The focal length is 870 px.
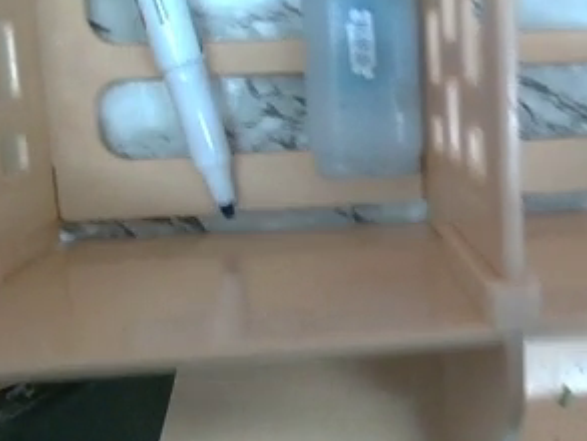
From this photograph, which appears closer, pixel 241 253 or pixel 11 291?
pixel 11 291

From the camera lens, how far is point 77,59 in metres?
0.19

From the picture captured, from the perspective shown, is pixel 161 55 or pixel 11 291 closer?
pixel 11 291

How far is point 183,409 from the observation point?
193 millimetres

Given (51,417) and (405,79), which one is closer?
(51,417)

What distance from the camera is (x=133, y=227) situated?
0.20m

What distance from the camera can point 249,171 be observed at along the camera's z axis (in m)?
0.19

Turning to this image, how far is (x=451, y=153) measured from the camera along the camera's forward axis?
0.489ft

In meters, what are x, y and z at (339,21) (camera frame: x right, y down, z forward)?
(0.010, -0.039, 0.174)

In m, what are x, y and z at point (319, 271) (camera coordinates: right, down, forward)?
(0.005, 0.009, 0.153)

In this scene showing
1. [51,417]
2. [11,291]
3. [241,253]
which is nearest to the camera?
[51,417]

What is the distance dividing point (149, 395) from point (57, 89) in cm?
7.7

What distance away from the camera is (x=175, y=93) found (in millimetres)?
188

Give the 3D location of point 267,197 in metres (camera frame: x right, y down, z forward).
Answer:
(-0.005, -0.005, 0.193)

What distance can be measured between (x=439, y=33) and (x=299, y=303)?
0.06 metres

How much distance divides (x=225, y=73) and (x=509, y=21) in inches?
3.64

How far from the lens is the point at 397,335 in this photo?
0.11 metres

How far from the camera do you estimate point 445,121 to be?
153mm

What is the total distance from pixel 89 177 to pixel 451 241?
0.273 feet

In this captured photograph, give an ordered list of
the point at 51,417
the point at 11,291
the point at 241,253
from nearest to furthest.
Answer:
1. the point at 51,417
2. the point at 11,291
3. the point at 241,253

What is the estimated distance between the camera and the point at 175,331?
4.80 inches

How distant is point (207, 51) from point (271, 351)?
9.6 centimetres

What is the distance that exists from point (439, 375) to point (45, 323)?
3.34 inches
